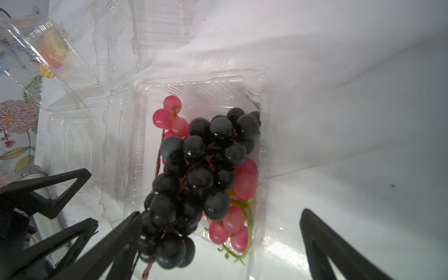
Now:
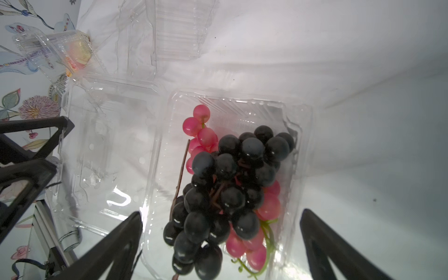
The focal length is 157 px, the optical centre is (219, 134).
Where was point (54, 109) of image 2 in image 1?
[31, 113]
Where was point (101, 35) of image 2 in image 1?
[76, 27]
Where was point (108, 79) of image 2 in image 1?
[87, 76]
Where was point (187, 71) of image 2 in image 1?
[175, 60]
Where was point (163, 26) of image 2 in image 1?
[145, 11]
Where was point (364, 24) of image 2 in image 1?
out of view
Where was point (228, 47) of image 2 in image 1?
[219, 28]
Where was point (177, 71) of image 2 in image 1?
[164, 61]
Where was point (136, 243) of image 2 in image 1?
on the gripper
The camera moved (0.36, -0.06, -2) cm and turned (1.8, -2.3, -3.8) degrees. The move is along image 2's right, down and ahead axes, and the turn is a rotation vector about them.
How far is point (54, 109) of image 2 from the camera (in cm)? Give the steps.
Same point in image 1: (31, 113)
Lens distortion: small
Without the rotation = (31, 113) rotated by (-1.8, 2.3, 3.8) degrees = (48, 107)
Disparity in x = 48 - 54 = -6 px, too small to triangulate
Depth by eye: about 51.3 cm
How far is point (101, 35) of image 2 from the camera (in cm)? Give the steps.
Same point in image 1: (76, 27)
Lens distortion: small, but non-square pixels can throw off triangulation
Depth by eye: about 37.4 cm
